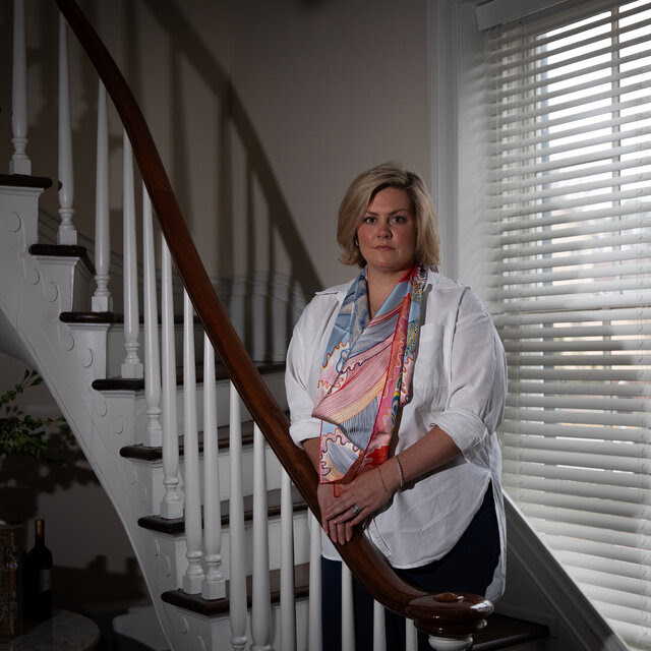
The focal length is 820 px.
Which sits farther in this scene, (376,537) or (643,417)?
(643,417)

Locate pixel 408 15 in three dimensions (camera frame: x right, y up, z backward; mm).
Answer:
(302, 1128, -2982)

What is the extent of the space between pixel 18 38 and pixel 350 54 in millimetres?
1340

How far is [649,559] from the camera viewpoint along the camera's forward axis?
239 centimetres

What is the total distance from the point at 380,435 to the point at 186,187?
2.48 m

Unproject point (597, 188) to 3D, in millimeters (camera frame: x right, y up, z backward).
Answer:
(849, 427, -2555)

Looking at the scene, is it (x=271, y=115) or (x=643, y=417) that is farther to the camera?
(x=271, y=115)

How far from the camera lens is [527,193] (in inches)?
109

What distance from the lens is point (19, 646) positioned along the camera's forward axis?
8.15 feet

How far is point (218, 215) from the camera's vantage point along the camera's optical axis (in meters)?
3.97

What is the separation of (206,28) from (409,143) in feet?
5.07

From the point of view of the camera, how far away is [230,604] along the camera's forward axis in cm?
192

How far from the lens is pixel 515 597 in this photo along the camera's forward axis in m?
2.68

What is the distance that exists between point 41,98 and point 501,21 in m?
1.91

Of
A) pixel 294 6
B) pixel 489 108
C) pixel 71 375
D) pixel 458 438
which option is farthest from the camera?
pixel 294 6

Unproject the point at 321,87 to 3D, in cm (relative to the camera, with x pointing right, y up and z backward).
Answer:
(-1, 99, -343)

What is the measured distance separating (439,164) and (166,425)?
1.34 m

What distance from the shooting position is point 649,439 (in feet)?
7.86

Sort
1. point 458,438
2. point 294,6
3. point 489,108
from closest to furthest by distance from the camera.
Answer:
point 458,438 < point 489,108 < point 294,6

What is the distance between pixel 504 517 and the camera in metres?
1.82

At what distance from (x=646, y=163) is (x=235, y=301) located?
2.01 metres

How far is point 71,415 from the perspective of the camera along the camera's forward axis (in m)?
2.38

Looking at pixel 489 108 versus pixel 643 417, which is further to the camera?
pixel 489 108
